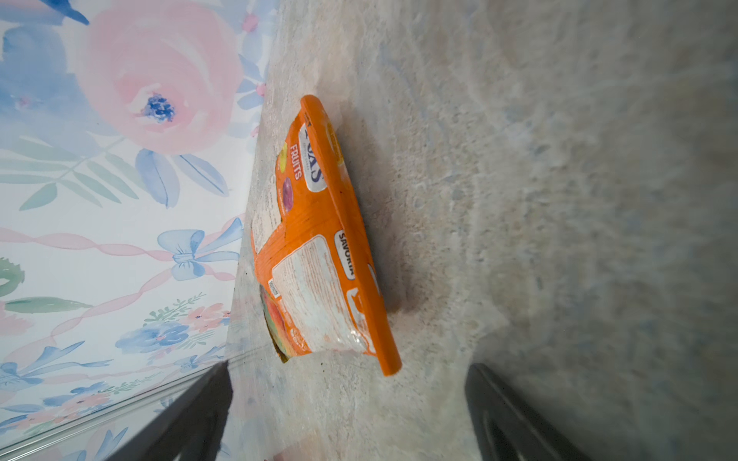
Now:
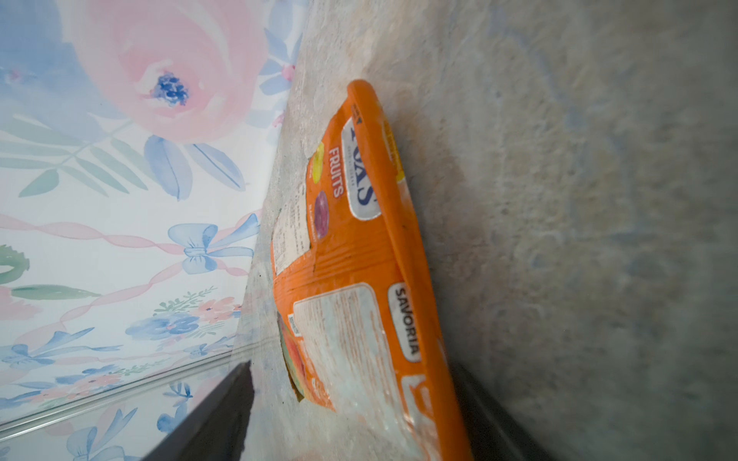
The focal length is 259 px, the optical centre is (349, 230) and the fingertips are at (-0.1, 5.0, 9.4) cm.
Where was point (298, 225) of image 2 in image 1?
[271, 207]
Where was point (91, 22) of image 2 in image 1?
[91, 56]
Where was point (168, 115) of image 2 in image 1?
[157, 130]
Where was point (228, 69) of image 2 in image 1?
[209, 89]
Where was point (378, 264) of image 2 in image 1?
[327, 220]
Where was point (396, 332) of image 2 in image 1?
[341, 263]
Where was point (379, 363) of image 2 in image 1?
[332, 287]
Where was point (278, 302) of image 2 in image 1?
[261, 275]
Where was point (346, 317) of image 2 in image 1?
[309, 263]
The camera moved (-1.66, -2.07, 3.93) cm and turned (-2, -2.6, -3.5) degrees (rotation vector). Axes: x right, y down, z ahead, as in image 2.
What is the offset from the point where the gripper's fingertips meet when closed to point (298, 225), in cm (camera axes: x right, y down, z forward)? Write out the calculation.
In image 1: (271, 207)
Lens distortion: small
Corrected for the turn = (271, 207) rotated by (2, 2.6, 3.5) degrees = (285, 194)
Parallax in y = 194 - 225 = -31 px
Pixels from centre = 194 - 230 = -36 px
Depth = (focal length * move down - pixels from centre * move ahead) / parallax = (259 * (-2.07) - (-36) * 3.93) / (-31) = (-536.13 - (-141.48)) / (-31) = -394.65 / (-31) = 12.7 cm
Right of the camera = (x - centre x) * depth / focal length = (298 - 349) * 12.7 / 259 = -2.5 cm
Down from the camera = (y - centre y) * depth / focal length = (225 - 230) * 12.7 / 259 = -0.2 cm
Offset = (right, down, depth) - fingertips = (-2.5, -0.2, 12.7) - (-0.1, 5.0, 9.4) = (-2.4, -5.2, 3.3) cm
Between the fingers? no
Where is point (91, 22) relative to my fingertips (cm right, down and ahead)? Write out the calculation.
In image 1: (91, 56)
Lens distortion: small
Corrected for the turn = (91, 56) rotated by (2, 2.6, 3.5) degrees = (118, 35)
Parallax in x = 118 - 91 = 27 px
Pixels from centre = 118 - 349 = -231 px
Depth = (focal length * move right - pixels from centre * move ahead) / parallax = (259 * (-1.66) - (-231) * 3.93) / 27 = (-429.94 - (-907.83)) / 27 = 477.89 / 27 = 17.7 cm
Right of the camera ≈ -17.6 cm
Down from the camera ≈ -13.4 cm
Offset = (right, down, depth) - fingertips = (-17.6, -13.4, 17.7) - (-0.1, 5.0, 9.4) = (-17.5, -18.4, 8.3) cm
Between the fingers? no
